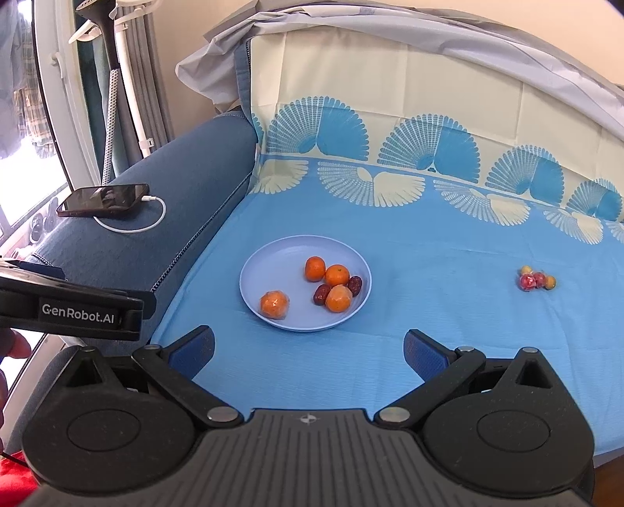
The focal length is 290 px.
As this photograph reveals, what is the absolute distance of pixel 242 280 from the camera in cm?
43.0

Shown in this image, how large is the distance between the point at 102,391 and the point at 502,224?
2.323ft

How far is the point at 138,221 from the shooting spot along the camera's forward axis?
14.17 inches

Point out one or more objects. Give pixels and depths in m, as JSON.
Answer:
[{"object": "round blue plate", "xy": [273, 254], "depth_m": 0.493}, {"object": "blue cloth", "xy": [429, 254], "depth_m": 0.499}]

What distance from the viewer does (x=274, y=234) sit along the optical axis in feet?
1.821

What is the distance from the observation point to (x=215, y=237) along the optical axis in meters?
0.531

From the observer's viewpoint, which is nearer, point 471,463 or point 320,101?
point 471,463

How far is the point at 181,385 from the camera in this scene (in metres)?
0.066

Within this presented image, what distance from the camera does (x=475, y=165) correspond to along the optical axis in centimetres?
63.8

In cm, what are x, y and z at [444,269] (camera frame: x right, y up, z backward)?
(23.3, -1.3, -46.9)

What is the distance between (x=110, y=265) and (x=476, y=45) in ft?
2.798

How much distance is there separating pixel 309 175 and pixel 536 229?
0.584m

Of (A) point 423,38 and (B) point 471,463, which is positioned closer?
(B) point 471,463

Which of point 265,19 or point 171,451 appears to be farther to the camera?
point 265,19

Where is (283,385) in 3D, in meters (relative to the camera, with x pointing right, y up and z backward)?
(-0.032, -0.150, -0.332)

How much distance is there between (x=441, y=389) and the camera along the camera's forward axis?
0.217 ft

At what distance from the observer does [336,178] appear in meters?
0.695

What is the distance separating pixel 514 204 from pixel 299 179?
1.846 feet
